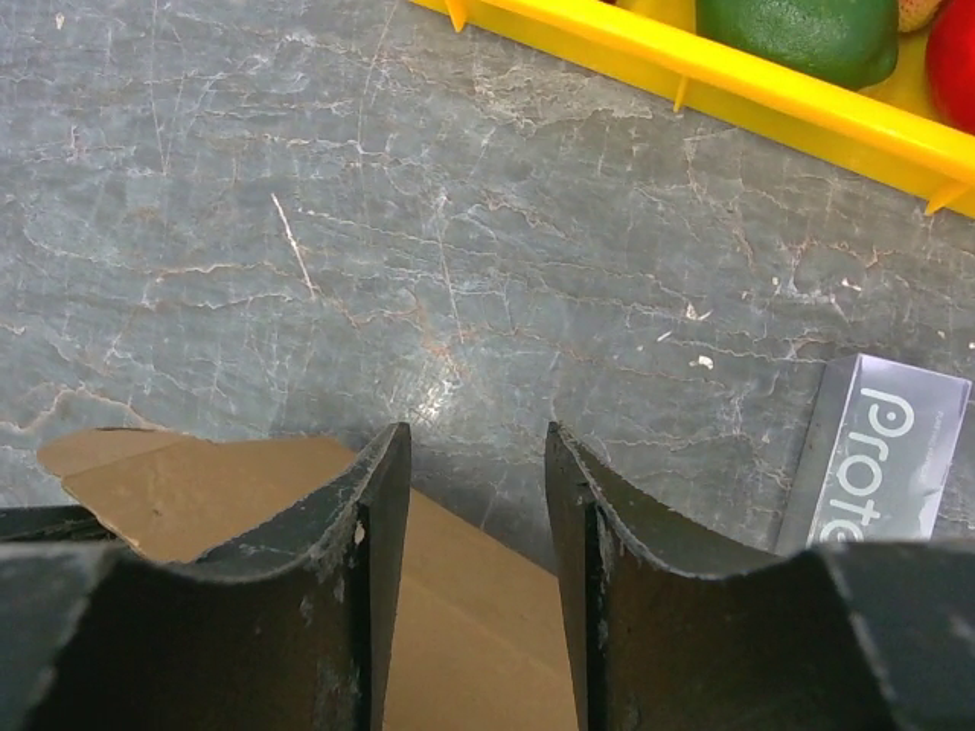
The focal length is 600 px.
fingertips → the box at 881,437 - 18.8 cm
